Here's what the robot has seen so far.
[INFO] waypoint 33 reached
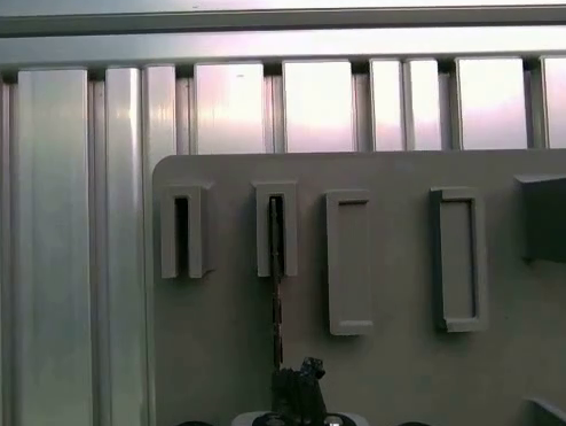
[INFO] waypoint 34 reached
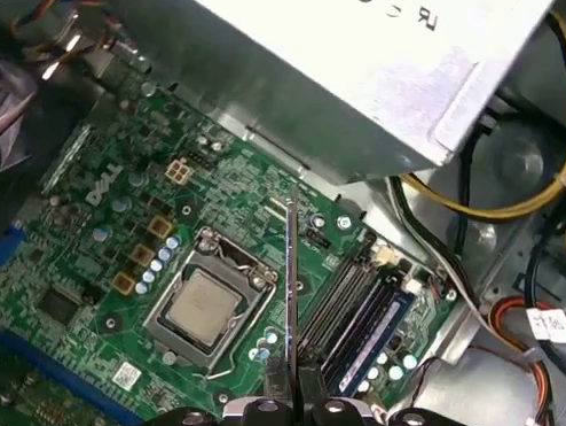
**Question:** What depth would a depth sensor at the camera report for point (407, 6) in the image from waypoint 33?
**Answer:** 204 mm.

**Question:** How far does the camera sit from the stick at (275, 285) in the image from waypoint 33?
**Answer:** 179 mm.

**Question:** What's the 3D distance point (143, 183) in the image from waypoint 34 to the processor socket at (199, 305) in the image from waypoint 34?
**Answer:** 74 mm.

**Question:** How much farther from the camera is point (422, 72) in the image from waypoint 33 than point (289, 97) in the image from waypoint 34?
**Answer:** 61 mm.

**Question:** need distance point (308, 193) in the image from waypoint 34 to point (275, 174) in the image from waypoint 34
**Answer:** 21 mm.

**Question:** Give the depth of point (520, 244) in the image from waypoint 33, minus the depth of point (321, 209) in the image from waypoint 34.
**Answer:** -54 mm.

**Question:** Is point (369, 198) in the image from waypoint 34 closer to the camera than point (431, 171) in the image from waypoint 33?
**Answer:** No.

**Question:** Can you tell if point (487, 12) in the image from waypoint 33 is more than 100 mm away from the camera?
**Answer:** Yes.

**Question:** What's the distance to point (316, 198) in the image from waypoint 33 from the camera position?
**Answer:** 194 mm.

